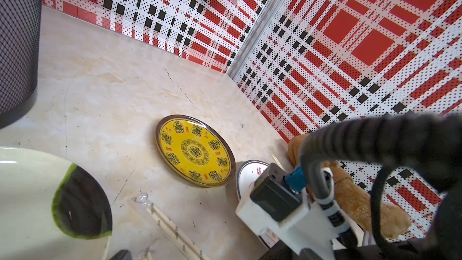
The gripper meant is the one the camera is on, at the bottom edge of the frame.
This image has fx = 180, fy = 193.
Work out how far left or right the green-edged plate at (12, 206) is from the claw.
Left 162 mm.

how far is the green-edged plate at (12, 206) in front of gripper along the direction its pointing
49 mm.

